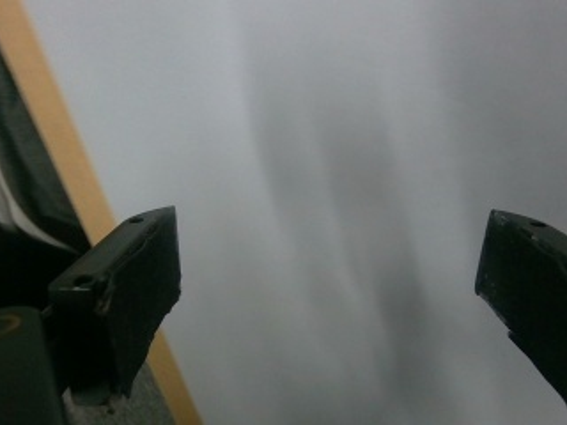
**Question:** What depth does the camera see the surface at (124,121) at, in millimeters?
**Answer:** 154mm

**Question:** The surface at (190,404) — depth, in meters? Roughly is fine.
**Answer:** 0.19m

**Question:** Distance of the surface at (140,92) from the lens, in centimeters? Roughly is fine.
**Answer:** 15cm

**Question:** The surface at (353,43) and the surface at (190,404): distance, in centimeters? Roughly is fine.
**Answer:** 18cm

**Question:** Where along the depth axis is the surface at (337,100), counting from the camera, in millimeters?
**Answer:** 139mm

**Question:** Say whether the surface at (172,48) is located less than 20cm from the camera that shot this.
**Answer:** Yes

